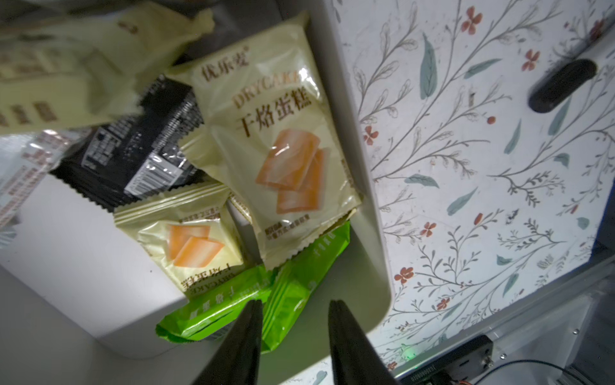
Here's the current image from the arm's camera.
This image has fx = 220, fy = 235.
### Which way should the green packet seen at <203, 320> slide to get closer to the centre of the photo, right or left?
Right

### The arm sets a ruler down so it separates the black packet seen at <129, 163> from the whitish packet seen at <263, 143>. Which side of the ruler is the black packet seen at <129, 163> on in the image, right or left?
Left

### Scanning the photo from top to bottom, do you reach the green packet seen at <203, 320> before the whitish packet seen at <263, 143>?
No

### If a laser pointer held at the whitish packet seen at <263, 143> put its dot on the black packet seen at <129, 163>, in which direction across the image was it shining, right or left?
Left

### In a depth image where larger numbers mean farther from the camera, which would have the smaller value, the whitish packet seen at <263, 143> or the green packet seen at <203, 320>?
The whitish packet

